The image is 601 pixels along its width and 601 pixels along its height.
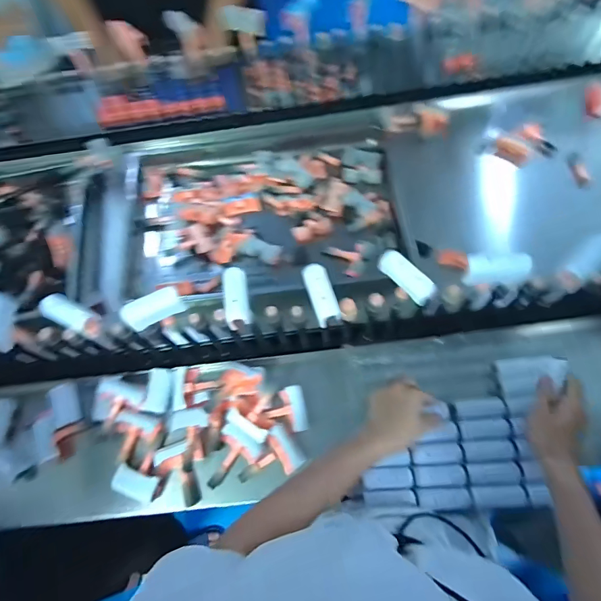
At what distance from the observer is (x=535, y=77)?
100.2 cm

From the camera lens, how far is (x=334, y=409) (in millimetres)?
697

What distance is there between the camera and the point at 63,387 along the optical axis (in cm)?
72.5

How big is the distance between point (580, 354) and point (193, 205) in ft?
2.682

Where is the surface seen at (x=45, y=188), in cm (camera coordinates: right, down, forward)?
(-62.0, -27.2, 94.8)

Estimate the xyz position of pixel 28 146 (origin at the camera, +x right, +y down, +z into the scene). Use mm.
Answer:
(-735, -416, 1051)

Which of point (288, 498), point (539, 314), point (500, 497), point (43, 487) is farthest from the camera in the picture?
point (43, 487)

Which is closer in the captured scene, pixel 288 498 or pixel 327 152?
pixel 288 498

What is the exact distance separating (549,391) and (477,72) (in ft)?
2.516

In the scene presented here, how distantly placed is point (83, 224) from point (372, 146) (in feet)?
2.249

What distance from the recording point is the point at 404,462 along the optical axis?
2.053 feet

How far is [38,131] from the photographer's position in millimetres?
1009

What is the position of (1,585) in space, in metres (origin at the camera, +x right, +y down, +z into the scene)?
(-0.519, 0.494, 0.675)

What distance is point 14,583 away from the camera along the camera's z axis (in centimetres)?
69.7

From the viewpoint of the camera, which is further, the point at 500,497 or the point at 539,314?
the point at 539,314

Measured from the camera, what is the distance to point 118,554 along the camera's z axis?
88.2 centimetres

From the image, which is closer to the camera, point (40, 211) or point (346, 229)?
point (346, 229)

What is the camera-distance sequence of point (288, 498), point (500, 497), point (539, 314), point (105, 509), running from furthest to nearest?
point (105, 509) > point (539, 314) > point (500, 497) > point (288, 498)

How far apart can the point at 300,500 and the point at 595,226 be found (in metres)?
1.159

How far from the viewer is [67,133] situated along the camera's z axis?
102.0 centimetres

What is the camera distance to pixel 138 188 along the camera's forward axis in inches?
35.19

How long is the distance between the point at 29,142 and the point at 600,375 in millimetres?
1412

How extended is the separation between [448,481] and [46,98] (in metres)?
1.195
